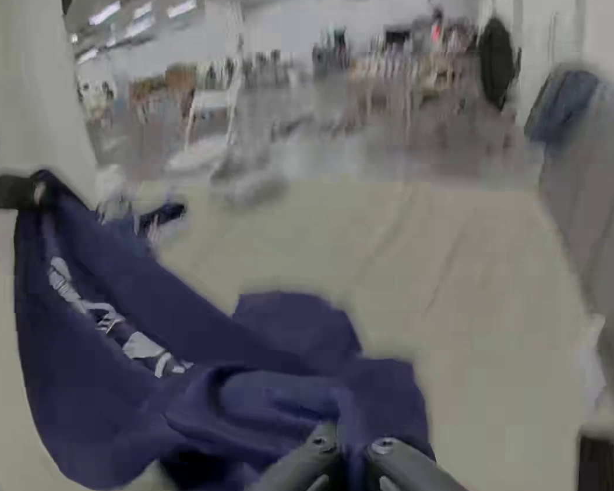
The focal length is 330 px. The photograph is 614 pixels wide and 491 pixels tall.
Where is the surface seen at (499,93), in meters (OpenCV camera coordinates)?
(1.491, -1.274, 2.195)

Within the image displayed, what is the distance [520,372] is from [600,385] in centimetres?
13.1

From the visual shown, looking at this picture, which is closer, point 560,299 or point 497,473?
point 497,473

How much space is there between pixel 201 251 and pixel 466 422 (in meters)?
0.684

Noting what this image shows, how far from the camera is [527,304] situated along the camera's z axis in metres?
0.498

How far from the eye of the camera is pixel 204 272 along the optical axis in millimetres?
722

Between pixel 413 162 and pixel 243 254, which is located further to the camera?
pixel 413 162

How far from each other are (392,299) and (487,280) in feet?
0.649

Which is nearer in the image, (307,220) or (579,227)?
(579,227)

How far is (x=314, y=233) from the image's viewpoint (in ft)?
2.631

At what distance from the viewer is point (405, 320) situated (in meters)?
0.519

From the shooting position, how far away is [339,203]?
934mm

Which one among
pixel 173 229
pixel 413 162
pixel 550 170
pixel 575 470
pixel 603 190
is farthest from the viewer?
pixel 413 162

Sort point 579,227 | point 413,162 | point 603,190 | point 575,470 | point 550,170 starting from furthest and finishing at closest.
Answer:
point 413,162 > point 550,170 > point 579,227 > point 603,190 > point 575,470

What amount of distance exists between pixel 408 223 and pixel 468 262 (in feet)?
0.669

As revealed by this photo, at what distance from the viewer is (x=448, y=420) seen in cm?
35.8

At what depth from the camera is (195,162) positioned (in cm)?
182.3

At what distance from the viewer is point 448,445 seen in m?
0.330

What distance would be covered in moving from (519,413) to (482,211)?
1.960 feet

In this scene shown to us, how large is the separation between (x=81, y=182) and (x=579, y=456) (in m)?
3.078

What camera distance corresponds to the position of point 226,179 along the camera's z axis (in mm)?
978

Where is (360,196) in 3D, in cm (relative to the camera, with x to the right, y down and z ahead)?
(15.6, -14.5, 96.0)

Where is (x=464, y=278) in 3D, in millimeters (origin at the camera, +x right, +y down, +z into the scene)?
(302, 60, 587)
